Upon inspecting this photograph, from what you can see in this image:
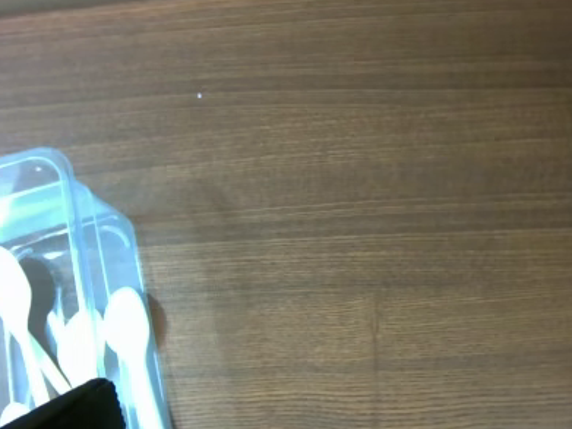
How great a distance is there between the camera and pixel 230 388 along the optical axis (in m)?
0.34

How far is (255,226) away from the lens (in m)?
0.37

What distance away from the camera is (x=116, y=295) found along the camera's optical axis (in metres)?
0.37

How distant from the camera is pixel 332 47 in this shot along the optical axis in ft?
1.35

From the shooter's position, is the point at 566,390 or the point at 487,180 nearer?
the point at 566,390

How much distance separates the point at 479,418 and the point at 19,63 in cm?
48.1

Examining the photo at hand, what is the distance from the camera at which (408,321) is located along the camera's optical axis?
33.2 centimetres

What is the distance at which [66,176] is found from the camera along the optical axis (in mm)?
300

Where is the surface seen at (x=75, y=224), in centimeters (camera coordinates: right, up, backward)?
(-12.3, -0.6, -29.9)

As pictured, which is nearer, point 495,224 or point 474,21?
point 495,224

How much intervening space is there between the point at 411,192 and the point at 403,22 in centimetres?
15.7

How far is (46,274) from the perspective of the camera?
38.4 centimetres

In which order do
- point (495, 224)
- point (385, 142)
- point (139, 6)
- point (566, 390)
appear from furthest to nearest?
point (139, 6)
point (385, 142)
point (495, 224)
point (566, 390)

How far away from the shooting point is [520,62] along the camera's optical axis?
376mm

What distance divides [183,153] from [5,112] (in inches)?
6.57

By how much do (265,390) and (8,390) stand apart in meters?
0.19

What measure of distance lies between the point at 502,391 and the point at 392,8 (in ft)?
1.07

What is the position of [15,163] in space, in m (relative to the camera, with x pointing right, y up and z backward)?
(-0.159, 0.030, -0.307)

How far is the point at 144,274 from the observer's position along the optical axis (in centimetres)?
37.8

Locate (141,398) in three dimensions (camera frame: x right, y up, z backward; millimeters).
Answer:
(-100, -129, -342)

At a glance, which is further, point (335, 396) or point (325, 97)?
point (325, 97)

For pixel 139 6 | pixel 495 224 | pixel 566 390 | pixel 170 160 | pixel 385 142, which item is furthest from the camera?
pixel 139 6

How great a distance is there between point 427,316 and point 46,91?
0.38 m
